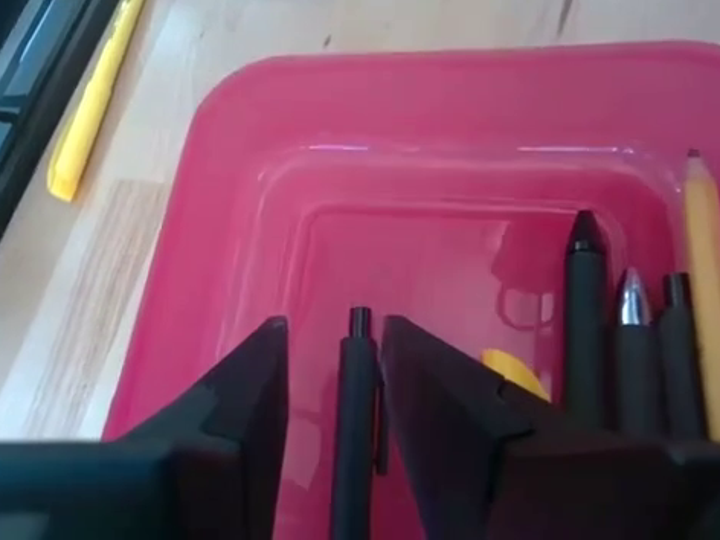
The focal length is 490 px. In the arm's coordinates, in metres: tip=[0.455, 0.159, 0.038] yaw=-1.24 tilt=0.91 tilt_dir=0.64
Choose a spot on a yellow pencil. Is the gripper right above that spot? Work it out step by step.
Yellow pencil: pixel (710, 281)
Where the gripper would land: (362, 372)
Error right in the picture: about 0.079 m
Error up in the picture: about 0.013 m
Picture right, in the arm's axes = (cos(yaw), sin(yaw)) = (cos(-1.24), sin(-1.24)) = (0.325, -0.946)
Picture up, in the arm's axes = (-sin(yaw), cos(yaw)) = (0.946, 0.325)
Move = error right * picture right + error up * picture up = 0.079 * (0.325, -0.946) + 0.013 * (0.946, 0.325) = (0.038, -0.071) m
New position = tip + move = (0.455, 0.159) + (0.038, -0.071) = (0.493, 0.088) m
Distance to move = sqrt(0.038^2 + (-0.071)^2) = 0.081 m
Lined up (within 0.02 m)? 0.081 >= 0.02, so no
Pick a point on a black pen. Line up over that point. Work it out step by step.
Black pen: pixel (357, 391)
Where the gripper would land: (362, 372)
Error right in the picture: about -0.002 m
Error up in the picture: about -0.005 m
Picture right, in the arm's axes = (cos(yaw), sin(yaw)) = (cos(-1.24), sin(-1.24)) = (0.325, -0.946)
Picture up, in the arm's axes = (-sin(yaw), cos(yaw)) = (0.946, 0.325)
Move = error right * picture right + error up * picture up = -0.002 * (0.325, -0.946) + (-0.005) * (0.946, 0.325) = (-0.005, 0.000) m
New position = tip + move = (0.455, 0.159) + (-0.005, 0.000) = (0.450, 0.159) m
Distance to move = sqrt((-0.005)^2 + 0.000^2) = 0.005 m
Already lined up (within 0.02 m)? 0.005 < 0.02, so yes
